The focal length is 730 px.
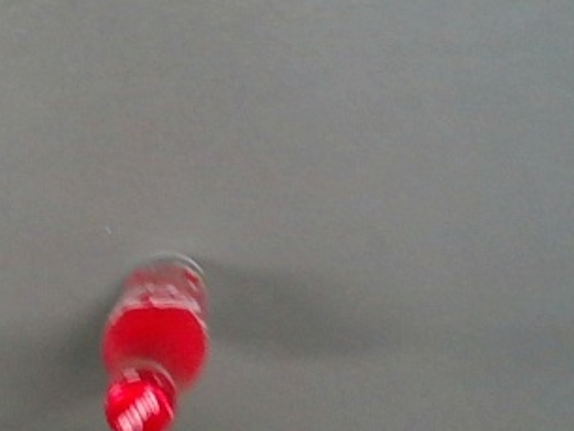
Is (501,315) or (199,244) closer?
(199,244)

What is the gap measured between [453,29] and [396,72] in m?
0.04

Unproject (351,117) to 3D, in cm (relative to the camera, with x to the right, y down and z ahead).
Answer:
(3.6, -5.7, 44.2)

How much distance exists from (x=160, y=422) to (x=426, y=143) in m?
0.25

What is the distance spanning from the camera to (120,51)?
42.0 cm

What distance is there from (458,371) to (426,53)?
0.20 metres

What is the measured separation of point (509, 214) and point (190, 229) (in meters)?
0.19

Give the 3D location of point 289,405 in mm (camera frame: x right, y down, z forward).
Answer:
(1, 123, 463)

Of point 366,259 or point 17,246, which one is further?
point 366,259

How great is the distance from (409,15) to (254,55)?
9.1cm

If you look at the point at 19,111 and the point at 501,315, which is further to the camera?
the point at 501,315

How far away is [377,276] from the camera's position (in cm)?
45.8

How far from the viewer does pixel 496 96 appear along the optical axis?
45.2cm

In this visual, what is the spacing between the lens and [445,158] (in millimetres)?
453

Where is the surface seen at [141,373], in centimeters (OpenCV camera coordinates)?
(-5.8, 6.3, 28.0)

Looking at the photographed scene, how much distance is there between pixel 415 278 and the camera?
46.2 centimetres

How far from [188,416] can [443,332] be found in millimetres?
171

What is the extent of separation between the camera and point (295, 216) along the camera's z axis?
446 millimetres

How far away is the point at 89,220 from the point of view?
1.413 ft

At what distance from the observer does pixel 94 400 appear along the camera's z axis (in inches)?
17.60

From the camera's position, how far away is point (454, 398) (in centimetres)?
47.7
